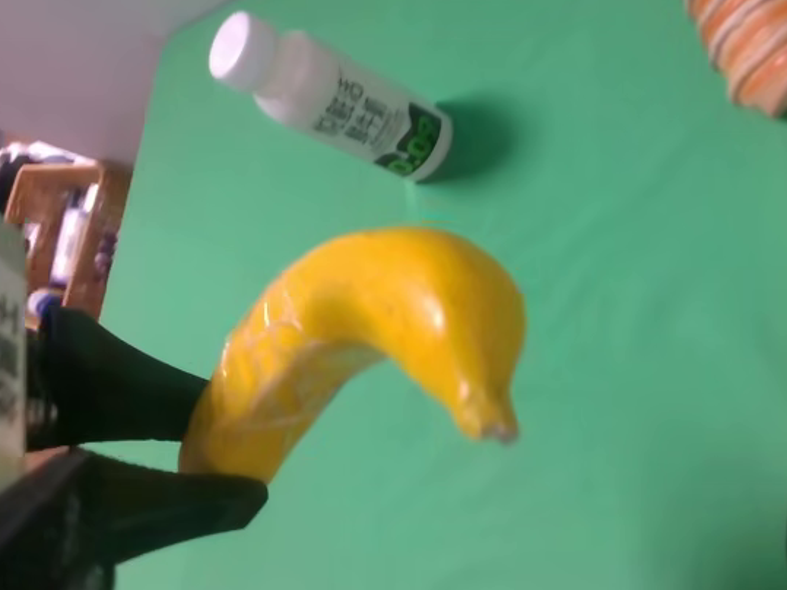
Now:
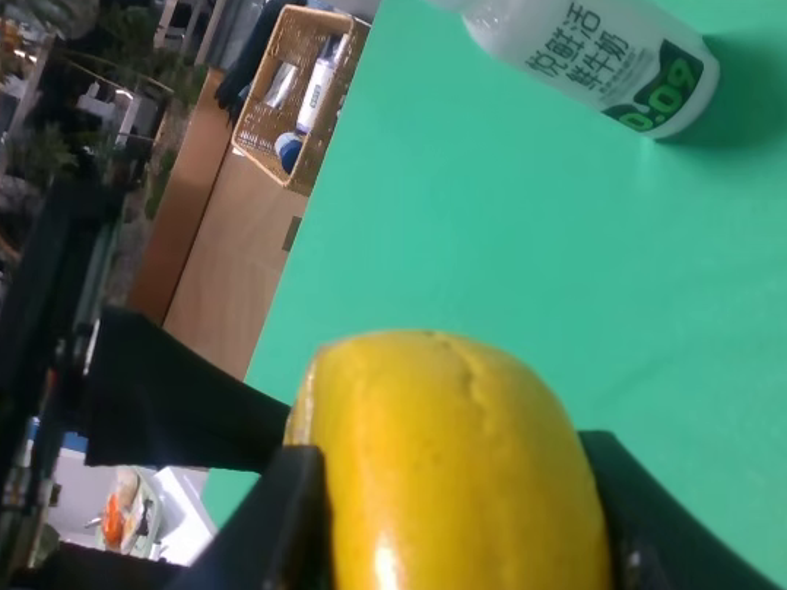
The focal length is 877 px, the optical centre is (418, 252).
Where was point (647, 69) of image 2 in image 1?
[402, 124]
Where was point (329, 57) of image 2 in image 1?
[78, 207]
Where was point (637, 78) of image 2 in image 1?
[396, 131]
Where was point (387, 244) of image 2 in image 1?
[195, 332]
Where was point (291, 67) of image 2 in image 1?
[35, 226]
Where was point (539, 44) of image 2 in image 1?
[321, 110]
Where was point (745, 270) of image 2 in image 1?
[501, 256]
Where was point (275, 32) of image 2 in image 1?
[13, 195]
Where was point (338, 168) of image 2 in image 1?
[127, 284]
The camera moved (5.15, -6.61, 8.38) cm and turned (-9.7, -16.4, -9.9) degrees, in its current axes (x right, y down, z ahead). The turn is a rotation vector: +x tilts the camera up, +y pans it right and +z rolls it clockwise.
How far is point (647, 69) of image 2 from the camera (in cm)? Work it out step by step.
In image 1: (402, 124)
Lens distortion: small
Corrected for the turn = (402, 124) rotated by (9.7, 16.4, 9.9) degrees = (701, -20)
Disparity in y = -20 - 69 = -89 px
Pixels from centre = -20 - 252 = -272 px
Depth = (focal length * move down - pixels from centre * move ahead) / disparity = (877 * (-6.61) - (-272) * 8.38) / (-89) = (-5796.97 - (-2279.36)) / (-89) = -3517.61 / (-89) = 39.5 cm
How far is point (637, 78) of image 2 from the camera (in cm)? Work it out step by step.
In image 1: (396, 131)
Lens distortion: small
Corrected for the turn = (396, 131) rotated by (9.7, 16.4, 9.9) degrees = (693, -13)
Disparity in y = -13 - 78 = -91 px
Pixels from centre = -13 - 252 = -265 px
Depth = (focal length * move down - pixels from centre * move ahead) / disparity = (877 * (-6.61) - (-265) * 8.38) / (-91) = (-5796.97 - (-2220.7)) / (-91) = -3576.27 / (-91) = 39.3 cm
